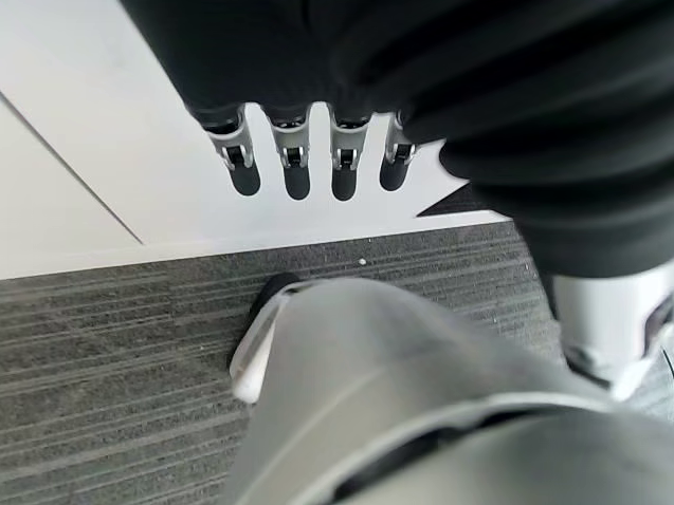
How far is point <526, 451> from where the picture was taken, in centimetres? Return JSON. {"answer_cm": 6.4}
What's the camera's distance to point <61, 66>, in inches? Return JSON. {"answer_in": 6.4}
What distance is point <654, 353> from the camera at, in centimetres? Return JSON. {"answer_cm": 8.2}
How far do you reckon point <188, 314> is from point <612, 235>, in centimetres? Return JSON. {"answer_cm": 56.3}
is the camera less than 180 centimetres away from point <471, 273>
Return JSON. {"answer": true}
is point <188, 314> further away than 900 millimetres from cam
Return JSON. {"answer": false}
